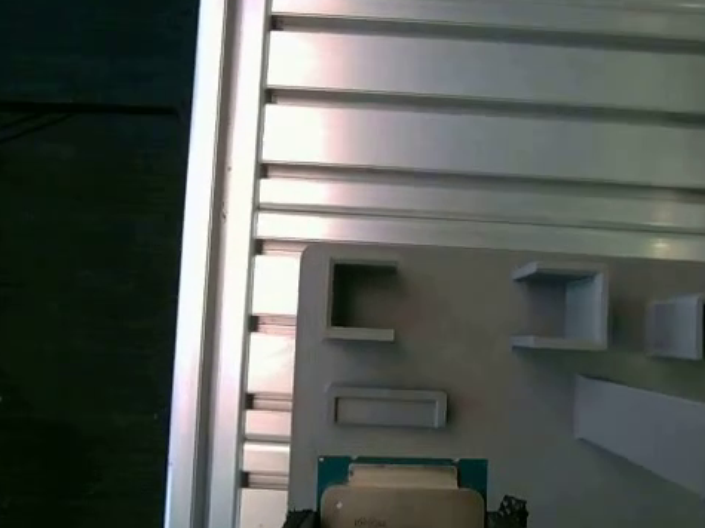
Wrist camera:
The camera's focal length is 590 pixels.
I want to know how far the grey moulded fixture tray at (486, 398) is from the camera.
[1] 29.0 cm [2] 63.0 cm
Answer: [1]
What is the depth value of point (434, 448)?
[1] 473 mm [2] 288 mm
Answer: [2]
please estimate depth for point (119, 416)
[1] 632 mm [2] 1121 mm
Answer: [2]
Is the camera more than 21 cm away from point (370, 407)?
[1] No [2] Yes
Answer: [2]
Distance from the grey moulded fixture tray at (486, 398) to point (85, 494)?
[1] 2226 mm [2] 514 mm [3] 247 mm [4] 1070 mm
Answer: [4]
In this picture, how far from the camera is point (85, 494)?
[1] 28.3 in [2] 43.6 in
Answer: [2]
